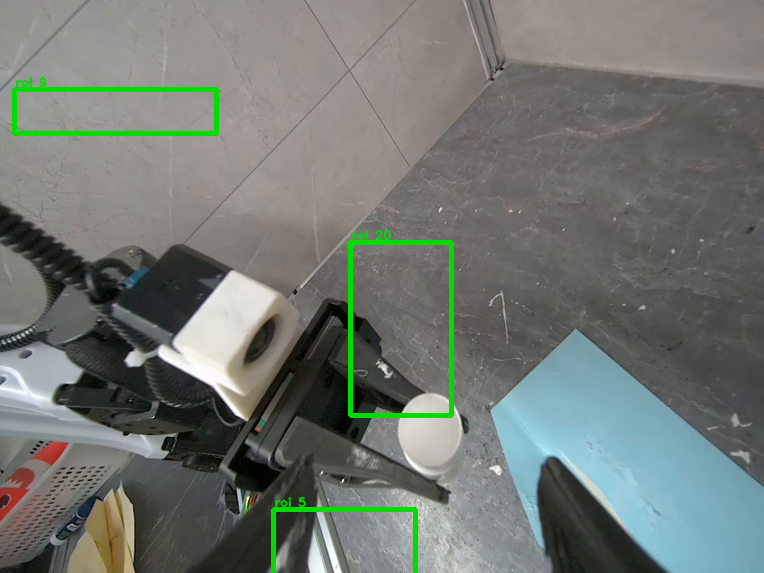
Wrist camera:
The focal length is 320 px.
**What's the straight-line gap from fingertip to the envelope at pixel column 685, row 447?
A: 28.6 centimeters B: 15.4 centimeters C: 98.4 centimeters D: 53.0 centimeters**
A

